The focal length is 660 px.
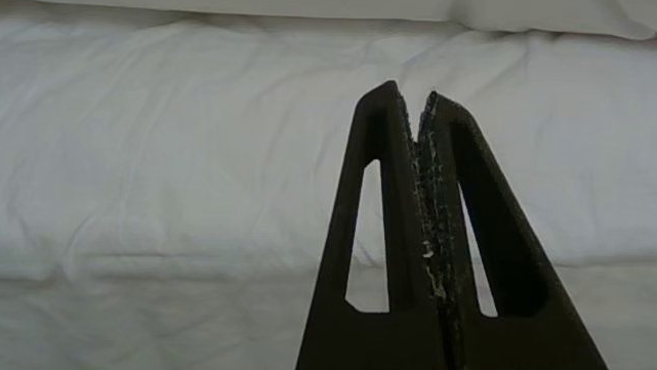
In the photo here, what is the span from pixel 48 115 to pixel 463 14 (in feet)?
0.88

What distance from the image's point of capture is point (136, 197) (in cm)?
37.9

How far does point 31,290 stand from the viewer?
1.294 ft

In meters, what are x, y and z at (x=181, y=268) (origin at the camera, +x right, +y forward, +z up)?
(-0.081, 0.374, -0.045)

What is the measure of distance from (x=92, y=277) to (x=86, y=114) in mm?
101

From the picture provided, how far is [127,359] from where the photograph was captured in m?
0.43

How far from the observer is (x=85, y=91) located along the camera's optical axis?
1.400ft

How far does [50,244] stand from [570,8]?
0.34 metres

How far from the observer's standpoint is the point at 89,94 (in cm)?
42.5

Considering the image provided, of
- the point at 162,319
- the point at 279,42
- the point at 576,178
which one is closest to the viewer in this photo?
the point at 576,178

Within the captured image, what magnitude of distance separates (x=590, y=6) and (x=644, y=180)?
0.11 meters

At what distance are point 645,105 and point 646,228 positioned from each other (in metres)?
0.08

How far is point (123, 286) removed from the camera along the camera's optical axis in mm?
385

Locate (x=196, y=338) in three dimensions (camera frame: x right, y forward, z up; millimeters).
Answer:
(-79, 408, -91)

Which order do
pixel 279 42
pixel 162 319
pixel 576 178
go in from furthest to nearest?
pixel 279 42, pixel 162 319, pixel 576 178

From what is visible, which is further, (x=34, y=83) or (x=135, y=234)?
(x=34, y=83)

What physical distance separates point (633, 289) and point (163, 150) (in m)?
0.28

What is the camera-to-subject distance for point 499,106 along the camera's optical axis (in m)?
0.39

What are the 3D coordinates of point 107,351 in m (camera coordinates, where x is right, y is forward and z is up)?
(-0.137, 0.425, -0.102)

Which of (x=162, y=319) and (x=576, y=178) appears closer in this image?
(x=576, y=178)

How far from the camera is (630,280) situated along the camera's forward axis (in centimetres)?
36.0

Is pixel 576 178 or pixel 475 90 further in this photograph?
pixel 475 90

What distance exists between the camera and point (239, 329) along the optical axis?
398 mm
